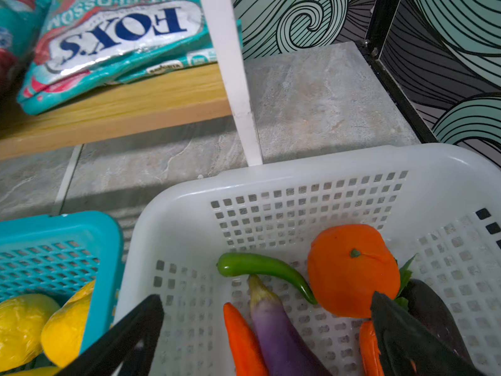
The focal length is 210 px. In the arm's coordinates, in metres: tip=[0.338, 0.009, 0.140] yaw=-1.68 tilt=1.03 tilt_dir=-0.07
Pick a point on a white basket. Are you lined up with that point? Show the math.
White basket: pixel (445, 208)
Spot straight below the gripper: (269, 315)
Offset right in the image ≈ 0.149 m
Offset up in the image ≈ 0.071 m
Image right, in the arm's axes = (cos(yaw), sin(yaw)) = (cos(-1.68), sin(-1.68)) = (-0.109, -0.994)
Image up, in the arm's axes = (-sin(yaw), cos(yaw)) = (0.994, -0.109)
Move = offset right × image right + offset up × image up = 0.149 × (-0.109, -0.994) + 0.071 × (0.994, -0.109) = (0.054, -0.156) m
New position = tip + move = (0.338, 0.009) + (0.054, -0.156) = (0.392, -0.147) m
Length of the move = √(0.054² + (-0.156)²) = 0.165 m
Lined up (within 0.02 m)? 0.165 ≥ 0.02, so no
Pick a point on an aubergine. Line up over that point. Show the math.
Aubergine: pixel (428, 308)
Spot straight below the gripper: (269, 315)
Offset right in the image ≈ 0.125 m
Offset up in the image ≈ 0.004 m
Image right, in the arm's axes = (cos(yaw), sin(yaw)) = (cos(-1.68), sin(-1.68)) = (-0.109, -0.994)
Image up, in the arm's axes = (-sin(yaw), cos(yaw)) = (0.994, -0.109)
Move = offset right × image right + offset up × image up = 0.125 × (-0.109, -0.994) + 0.004 × (0.994, -0.109) = (-0.010, -0.125) m
New position = tip + move = (0.338, 0.009) + (-0.010, -0.125) = (0.328, -0.116) m
Length of the move = √((-0.010)² + (-0.125)²) = 0.125 m
Lined up before moving (within 0.02 m)? 0.125 ≥ 0.02, so no
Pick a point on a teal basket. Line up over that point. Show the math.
Teal basket: pixel (44, 253)
Spot straight below the gripper: (269, 315)
Offset right in the image ≈ -0.181 m
Offset up in the image ≈ 0.040 m
Image right, in the arm's axes = (cos(yaw), sin(yaw)) = (cos(-1.68), sin(-1.68)) = (-0.109, -0.994)
Image up, in the arm's axes = (-sin(yaw), cos(yaw)) = (0.994, -0.109)
Move = offset right × image right + offset up × image up = -0.181 × (-0.109, -0.994) + 0.040 × (0.994, -0.109) = (0.059, 0.176) m
New position = tip + move = (0.338, 0.009) + (0.059, 0.176) = (0.397, 0.185) m
Length of the move = √(0.059² + 0.176²) = 0.186 m
Lined up before moving (within 0.02 m)? 0.186 ≥ 0.02, so no
